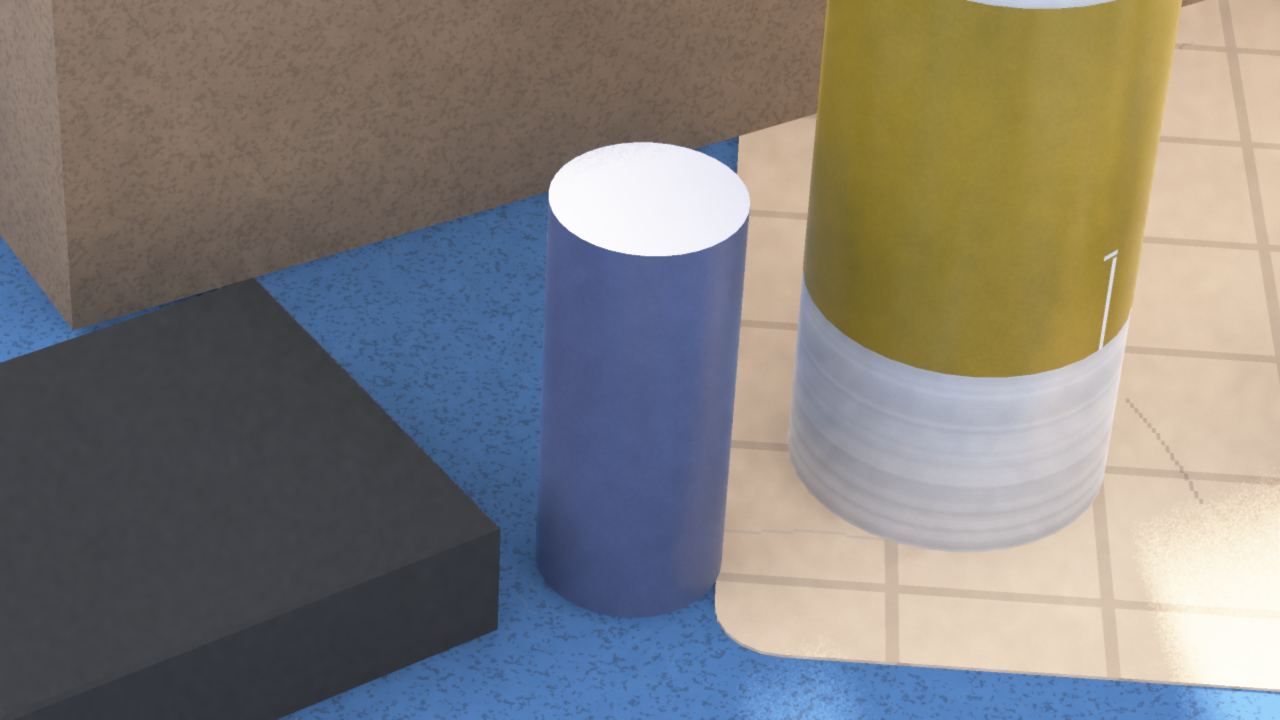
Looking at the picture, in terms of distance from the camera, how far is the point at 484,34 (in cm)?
68.4

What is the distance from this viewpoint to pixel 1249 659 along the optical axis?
0.609 metres

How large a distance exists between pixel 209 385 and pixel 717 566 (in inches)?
3.80

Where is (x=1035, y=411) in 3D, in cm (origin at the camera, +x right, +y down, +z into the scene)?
(7.0, 0.9, 61.2)

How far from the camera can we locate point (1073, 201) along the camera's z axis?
586mm

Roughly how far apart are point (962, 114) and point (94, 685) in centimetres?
17.0

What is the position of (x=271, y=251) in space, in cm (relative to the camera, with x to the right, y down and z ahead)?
(-7.3, -2.2, 68.6)

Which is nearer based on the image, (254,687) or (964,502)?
(254,687)

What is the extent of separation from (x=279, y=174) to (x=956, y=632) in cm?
16.5

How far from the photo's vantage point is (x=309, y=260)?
2.272ft

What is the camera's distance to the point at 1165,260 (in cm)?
70.7

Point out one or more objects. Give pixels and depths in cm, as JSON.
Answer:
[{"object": "cylinder", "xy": [639, 376], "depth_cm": 57.9}]

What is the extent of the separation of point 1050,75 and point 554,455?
0.108 m

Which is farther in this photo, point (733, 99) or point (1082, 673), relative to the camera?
point (733, 99)

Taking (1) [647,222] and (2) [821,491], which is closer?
(1) [647,222]

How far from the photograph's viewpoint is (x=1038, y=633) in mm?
612

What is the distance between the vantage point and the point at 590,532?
0.601 meters

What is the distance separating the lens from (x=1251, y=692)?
1.980 ft
